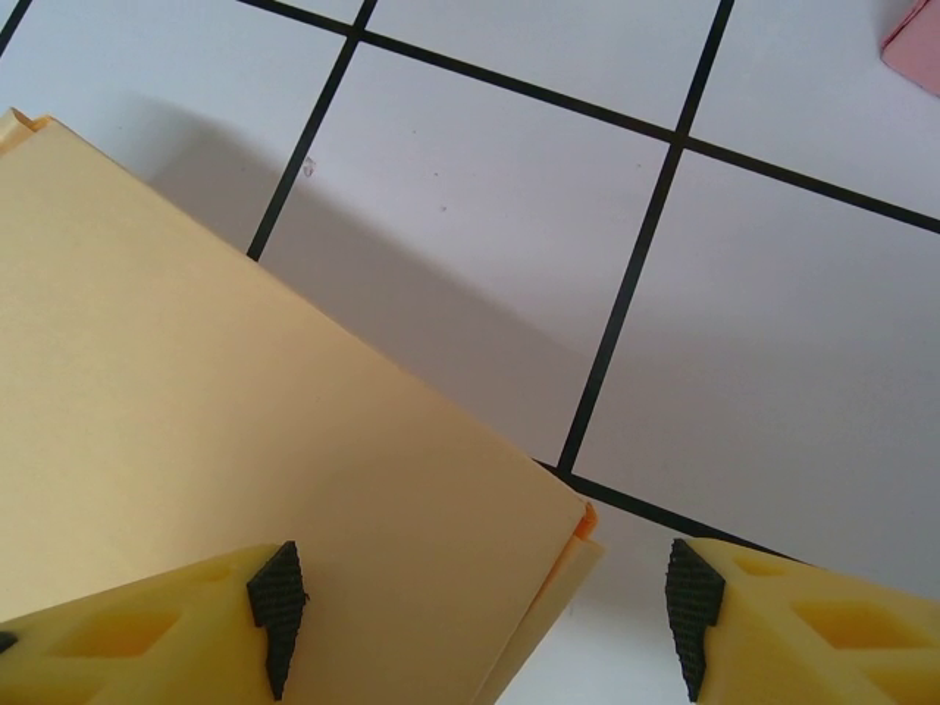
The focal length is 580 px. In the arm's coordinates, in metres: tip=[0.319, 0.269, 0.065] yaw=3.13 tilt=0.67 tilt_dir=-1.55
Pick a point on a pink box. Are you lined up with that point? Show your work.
Pink box: at (912, 47)
Going straight down, the gripper lands at: (483, 564)
Error right in the picture: about 0.119 m
Error up in the picture: about 0.127 m
Picture right, in the arm's axes = (cos(yaw), sin(yaw)) = (cos(3.13), sin(3.13)) = (-1.000, 0.012)
Picture up, in the arm's axes = (-sin(yaw), cos(yaw)) = (-0.012, -1.000)
Move = error right * picture right + error up * picture up = 0.119 * (-1.000, 0.012) + 0.127 * (-0.012, -1.000) = (-0.121, -0.126) m
Goal = tip + move = (0.319, 0.269) + (-0.121, -0.126) = (0.198, 0.143) m
Distance to move = sqrt((-0.121)^2 + (-0.126)^2) = 0.175 m
Lined up (within 0.02 m)? 0.175 >= 0.02, so no
